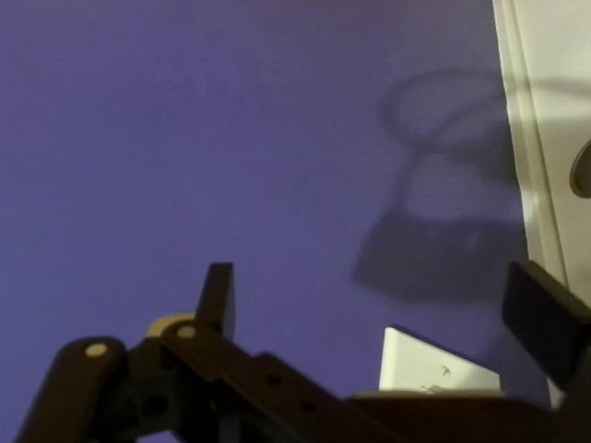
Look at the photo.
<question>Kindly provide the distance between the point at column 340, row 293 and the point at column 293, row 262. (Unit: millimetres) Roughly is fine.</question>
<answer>34</answer>
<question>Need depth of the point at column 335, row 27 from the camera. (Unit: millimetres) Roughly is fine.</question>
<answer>415</answer>
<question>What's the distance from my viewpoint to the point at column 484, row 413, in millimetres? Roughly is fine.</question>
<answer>93</answer>
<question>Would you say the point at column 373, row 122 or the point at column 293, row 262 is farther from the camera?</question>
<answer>point at column 373, row 122</answer>
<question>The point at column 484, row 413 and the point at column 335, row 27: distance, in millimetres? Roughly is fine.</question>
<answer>376</answer>
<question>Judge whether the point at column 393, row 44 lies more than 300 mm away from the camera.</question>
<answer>yes</answer>
